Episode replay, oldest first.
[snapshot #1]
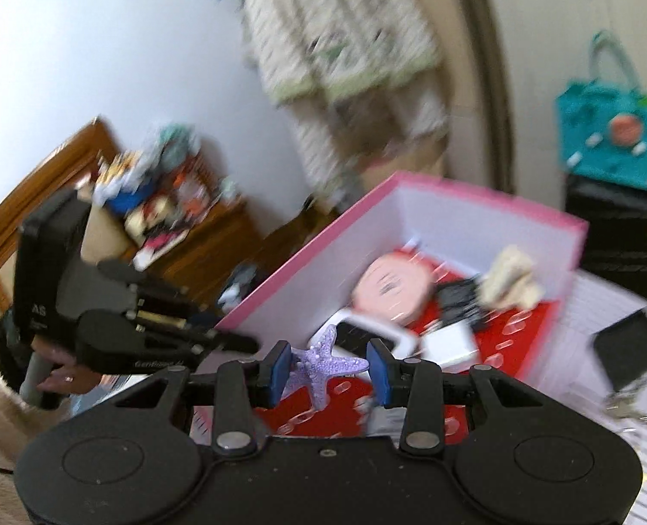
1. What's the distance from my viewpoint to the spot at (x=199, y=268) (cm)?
111.8
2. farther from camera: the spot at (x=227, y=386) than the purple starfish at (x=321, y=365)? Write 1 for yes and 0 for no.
0
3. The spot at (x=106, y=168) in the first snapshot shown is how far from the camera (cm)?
100.1
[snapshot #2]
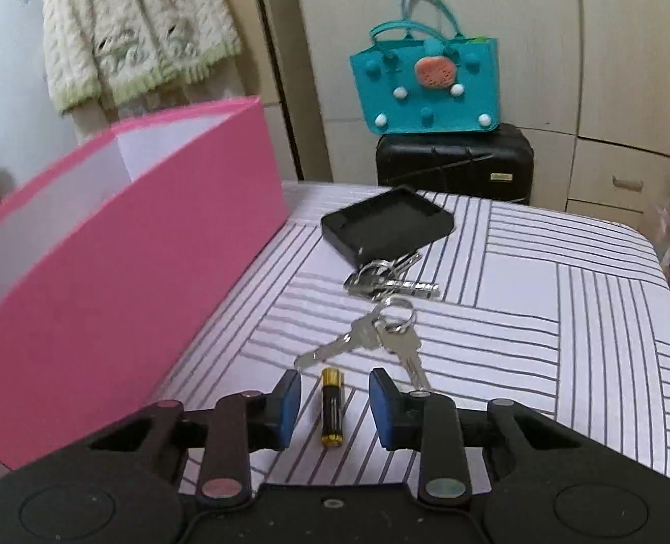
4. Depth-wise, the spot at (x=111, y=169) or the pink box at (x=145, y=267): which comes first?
pink box at (x=145, y=267)
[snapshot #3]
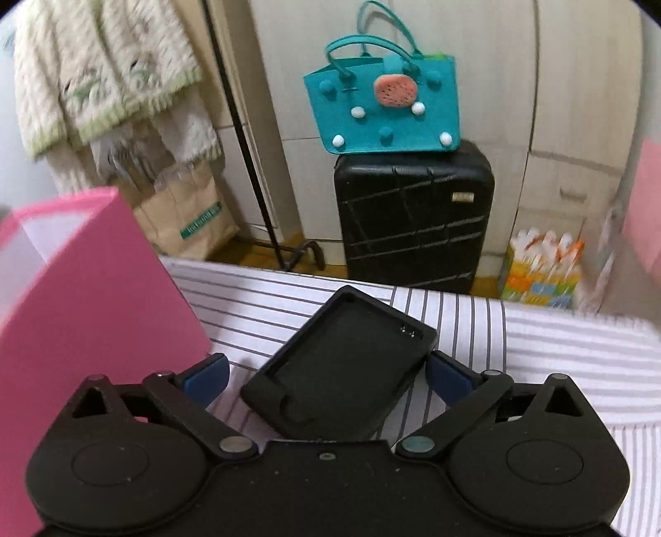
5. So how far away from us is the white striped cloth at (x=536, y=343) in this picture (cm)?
14.9
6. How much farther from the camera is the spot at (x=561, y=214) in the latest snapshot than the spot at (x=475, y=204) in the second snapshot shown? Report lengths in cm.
41.2
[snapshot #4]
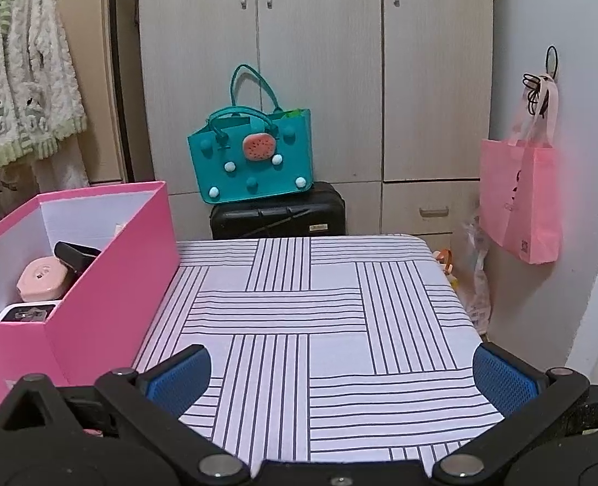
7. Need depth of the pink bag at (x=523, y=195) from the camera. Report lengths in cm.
83.7
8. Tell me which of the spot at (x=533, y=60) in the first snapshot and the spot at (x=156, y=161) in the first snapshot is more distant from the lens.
spot at (x=156, y=161) in the first snapshot
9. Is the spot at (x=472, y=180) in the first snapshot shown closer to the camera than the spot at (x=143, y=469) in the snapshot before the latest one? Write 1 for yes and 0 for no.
0
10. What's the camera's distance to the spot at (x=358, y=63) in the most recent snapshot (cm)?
109.4
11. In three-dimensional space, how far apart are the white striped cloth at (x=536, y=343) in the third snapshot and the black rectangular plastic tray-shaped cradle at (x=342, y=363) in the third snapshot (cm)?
11.8
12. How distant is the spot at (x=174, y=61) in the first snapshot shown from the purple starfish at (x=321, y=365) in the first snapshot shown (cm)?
141.8
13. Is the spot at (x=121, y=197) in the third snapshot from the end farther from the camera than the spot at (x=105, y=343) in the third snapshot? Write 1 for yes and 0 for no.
1
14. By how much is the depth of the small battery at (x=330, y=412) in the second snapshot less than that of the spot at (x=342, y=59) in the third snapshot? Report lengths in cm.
41.6
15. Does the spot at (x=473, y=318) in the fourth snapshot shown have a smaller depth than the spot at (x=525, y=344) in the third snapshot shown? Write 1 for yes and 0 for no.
0
